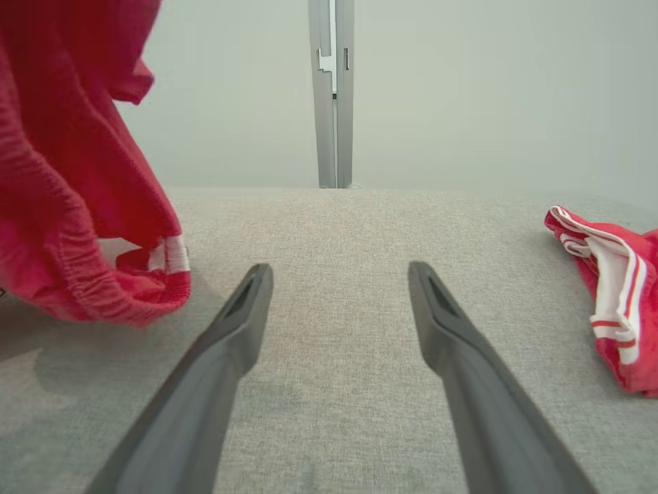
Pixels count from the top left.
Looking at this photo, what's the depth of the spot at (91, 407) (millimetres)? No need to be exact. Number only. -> 188
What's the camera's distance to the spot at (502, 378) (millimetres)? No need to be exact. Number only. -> 67
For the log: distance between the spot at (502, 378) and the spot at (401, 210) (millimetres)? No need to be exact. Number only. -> 320
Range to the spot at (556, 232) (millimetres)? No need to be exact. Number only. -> 301
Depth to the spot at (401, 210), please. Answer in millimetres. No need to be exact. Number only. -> 376
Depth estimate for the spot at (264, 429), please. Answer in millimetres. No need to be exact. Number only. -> 177
